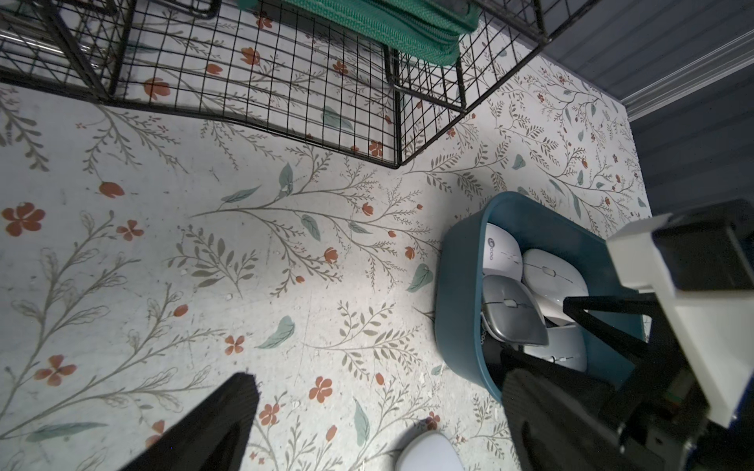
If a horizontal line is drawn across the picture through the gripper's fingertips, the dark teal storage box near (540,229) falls above it.
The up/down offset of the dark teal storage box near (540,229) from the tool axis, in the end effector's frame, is 3.7 cm down.
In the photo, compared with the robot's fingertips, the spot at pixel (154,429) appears lower.
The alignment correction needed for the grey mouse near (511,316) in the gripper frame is 11.6 cm right and 7.1 cm down.
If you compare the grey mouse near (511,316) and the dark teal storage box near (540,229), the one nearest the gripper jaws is the grey mouse.
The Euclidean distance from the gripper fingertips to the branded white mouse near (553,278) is 27.9 cm.
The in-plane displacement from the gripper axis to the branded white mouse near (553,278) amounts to 19.8 cm right and 8.4 cm down.
